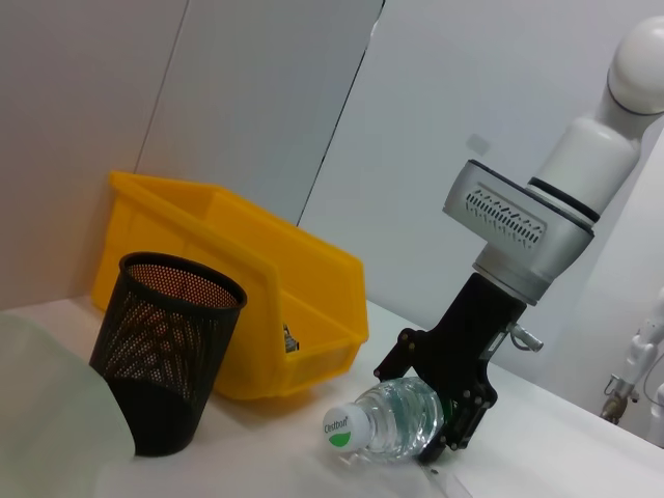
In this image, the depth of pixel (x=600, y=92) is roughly 31 inches.
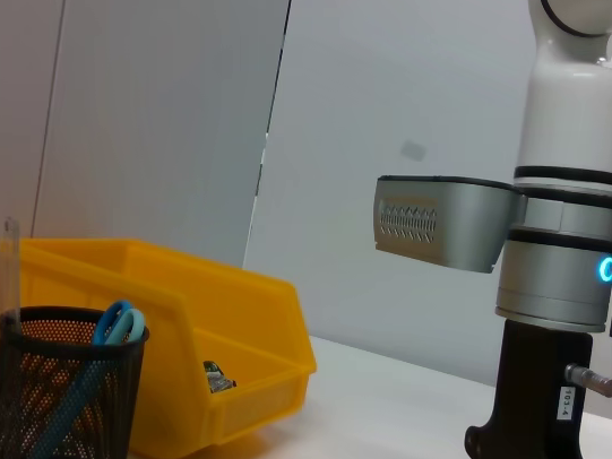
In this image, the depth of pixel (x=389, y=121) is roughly 34 inches.
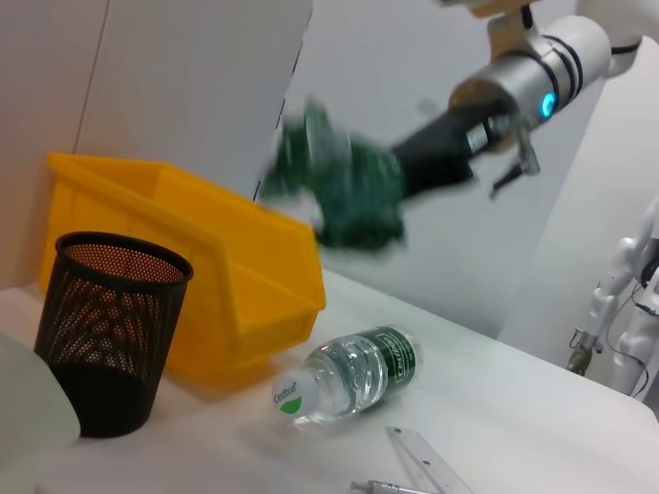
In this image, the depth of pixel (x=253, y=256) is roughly 23 inches.
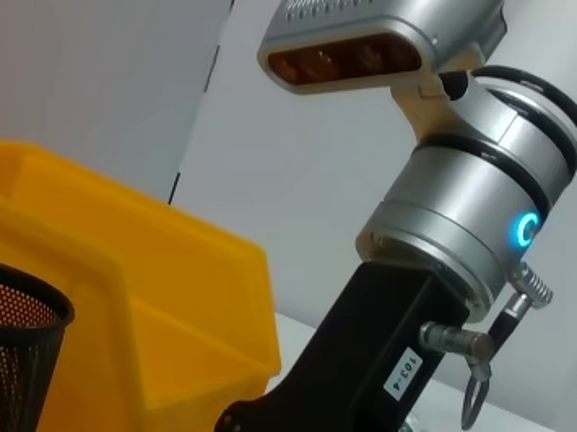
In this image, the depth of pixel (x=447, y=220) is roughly 14 inches.
